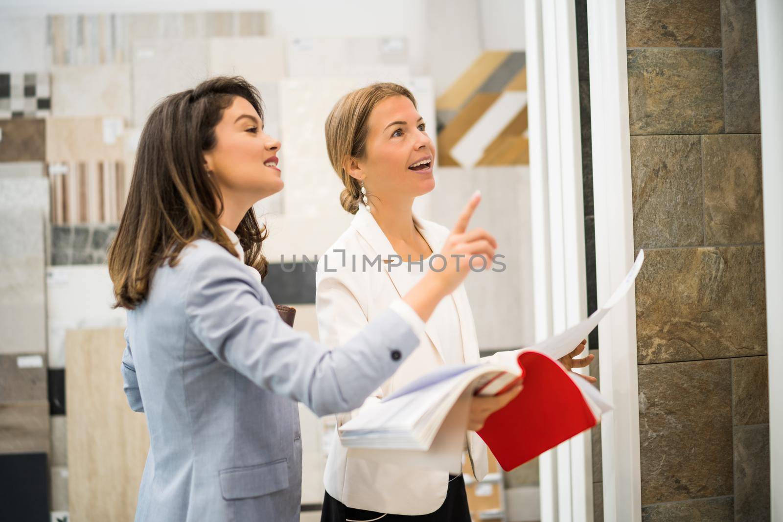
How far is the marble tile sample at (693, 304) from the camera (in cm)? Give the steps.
Endpoints: (636, 304), (765, 304)
Physical size ≈ 32.3 cm
Apparent size = 765 − 636 = 129 px
Focal length ≈ 560 px
Depth = focal length × physical size / apparent size = 560 × 32.3 / 129 = 140.2 cm
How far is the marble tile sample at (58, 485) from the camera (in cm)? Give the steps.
Endpoints: (59, 465), (59, 510)
Physical size ≈ 22.8 cm
Apparent size = 510 − 465 = 45 px
Depth = focal length × physical size / apparent size = 560 × 22.8 / 45 = 283.7 cm
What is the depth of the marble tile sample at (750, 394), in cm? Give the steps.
Endpoints: (749, 357), (750, 425)
Physical size ≈ 17.1 cm
Apparent size = √((750 − 749)² + (425 − 357)²) = 68 px
Depth = focal length × physical size / apparent size = 560 × 17.1 / 68 = 140.8 cm
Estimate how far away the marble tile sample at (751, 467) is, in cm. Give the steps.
Endpoints: (751, 424), (751, 521)
Physical size ≈ 24.6 cm
Apparent size = 521 − 424 = 97 px
Depth = focal length × physical size / apparent size = 560 × 24.6 / 97 = 142.0 cm
